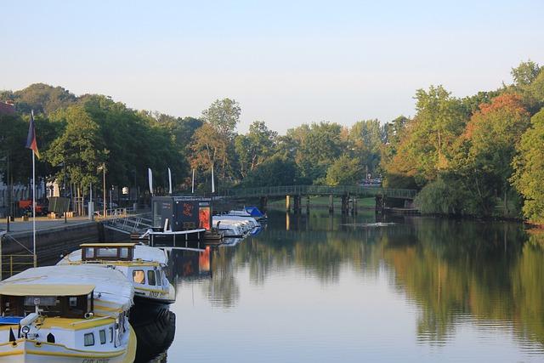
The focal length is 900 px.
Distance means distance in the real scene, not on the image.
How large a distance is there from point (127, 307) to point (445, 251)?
45298 millimetres

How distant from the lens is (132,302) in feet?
84.8

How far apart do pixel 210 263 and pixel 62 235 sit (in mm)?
10282

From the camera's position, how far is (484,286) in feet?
154

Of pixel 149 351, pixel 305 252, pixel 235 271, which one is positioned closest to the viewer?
pixel 149 351

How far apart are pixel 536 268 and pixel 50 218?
39.0 m

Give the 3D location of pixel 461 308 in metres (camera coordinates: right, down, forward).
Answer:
(8.44, 5.65, 40.19)

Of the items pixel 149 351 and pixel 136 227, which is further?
pixel 136 227

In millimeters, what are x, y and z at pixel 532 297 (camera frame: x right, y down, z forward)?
(12471, 5533, 43125)

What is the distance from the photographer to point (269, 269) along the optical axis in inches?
2168

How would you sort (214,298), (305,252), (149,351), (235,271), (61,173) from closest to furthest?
1. (149,351)
2. (214,298)
3. (235,271)
4. (305,252)
5. (61,173)

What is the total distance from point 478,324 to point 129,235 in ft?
136

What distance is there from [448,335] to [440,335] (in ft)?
0.95

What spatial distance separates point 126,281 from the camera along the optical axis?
89.5ft

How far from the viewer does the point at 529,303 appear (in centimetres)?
4106

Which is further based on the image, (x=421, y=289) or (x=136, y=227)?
(x=136, y=227)

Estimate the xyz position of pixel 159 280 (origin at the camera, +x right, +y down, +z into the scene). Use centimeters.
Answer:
(-413, 365, 3306)

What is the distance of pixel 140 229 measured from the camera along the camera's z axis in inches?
2926

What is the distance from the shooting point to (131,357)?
24062 mm

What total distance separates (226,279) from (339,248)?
20.4 metres

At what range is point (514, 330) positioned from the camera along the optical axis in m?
34.6

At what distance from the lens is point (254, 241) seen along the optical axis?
77.2 m

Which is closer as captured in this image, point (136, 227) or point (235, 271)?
point (235, 271)
